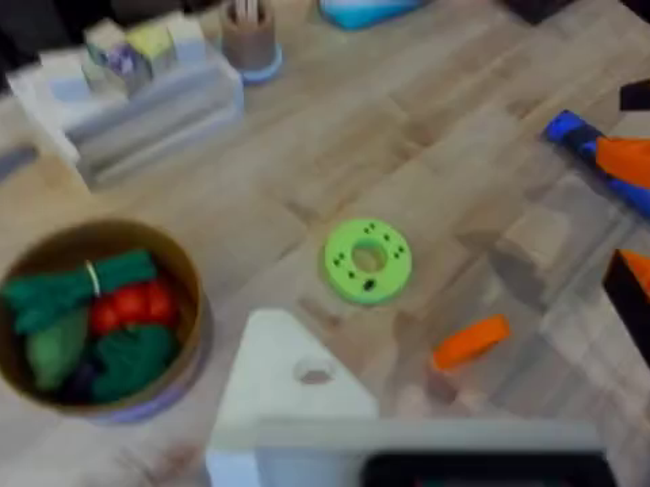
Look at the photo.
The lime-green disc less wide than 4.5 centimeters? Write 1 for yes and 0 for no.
0

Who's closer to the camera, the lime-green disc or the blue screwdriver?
The lime-green disc.

